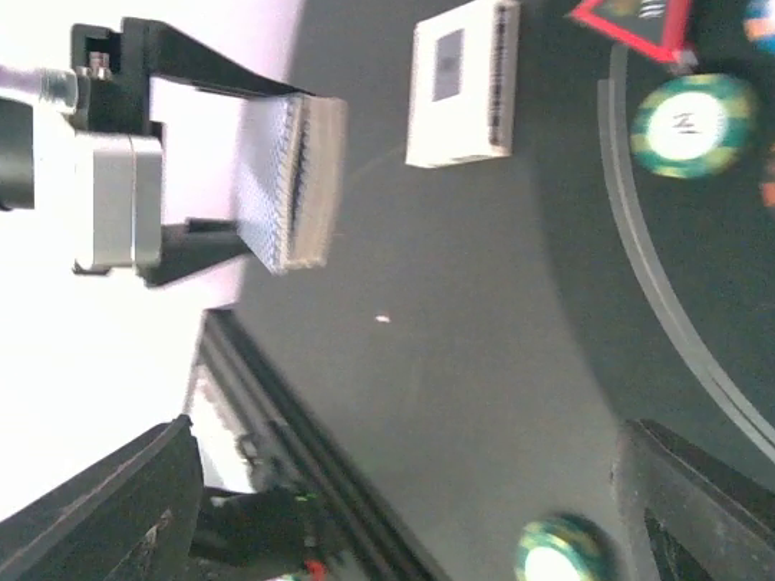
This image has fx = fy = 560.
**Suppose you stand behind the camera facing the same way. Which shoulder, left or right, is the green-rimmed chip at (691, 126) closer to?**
right

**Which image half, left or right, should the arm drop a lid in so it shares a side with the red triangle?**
right

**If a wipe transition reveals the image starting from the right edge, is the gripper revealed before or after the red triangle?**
after

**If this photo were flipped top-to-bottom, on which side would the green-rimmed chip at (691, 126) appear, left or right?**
right

